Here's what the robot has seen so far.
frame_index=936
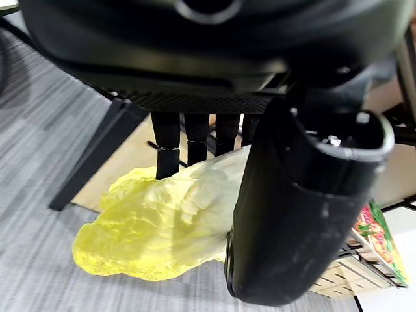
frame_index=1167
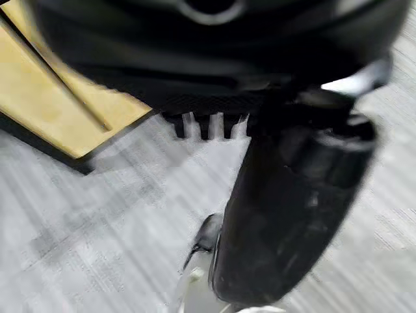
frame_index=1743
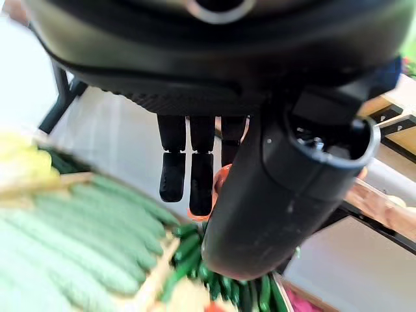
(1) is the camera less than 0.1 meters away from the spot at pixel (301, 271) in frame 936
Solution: Yes
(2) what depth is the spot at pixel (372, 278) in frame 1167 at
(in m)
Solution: 0.58 meters
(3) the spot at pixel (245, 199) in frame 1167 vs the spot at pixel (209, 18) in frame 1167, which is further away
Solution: The spot at pixel (245, 199) in frame 1167
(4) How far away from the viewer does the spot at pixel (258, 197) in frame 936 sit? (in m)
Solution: 0.06 meters
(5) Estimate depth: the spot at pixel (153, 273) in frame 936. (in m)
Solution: 0.15 meters
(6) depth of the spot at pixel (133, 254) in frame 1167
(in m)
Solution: 0.58 meters
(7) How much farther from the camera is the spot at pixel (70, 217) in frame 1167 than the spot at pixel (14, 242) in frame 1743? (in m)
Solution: 0.29 meters
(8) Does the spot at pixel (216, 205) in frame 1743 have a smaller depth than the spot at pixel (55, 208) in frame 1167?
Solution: Yes
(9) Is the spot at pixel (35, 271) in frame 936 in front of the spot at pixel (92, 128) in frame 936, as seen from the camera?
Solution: Yes
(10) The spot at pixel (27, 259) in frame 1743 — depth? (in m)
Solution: 0.30 meters
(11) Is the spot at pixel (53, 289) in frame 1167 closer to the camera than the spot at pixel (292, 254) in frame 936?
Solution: No
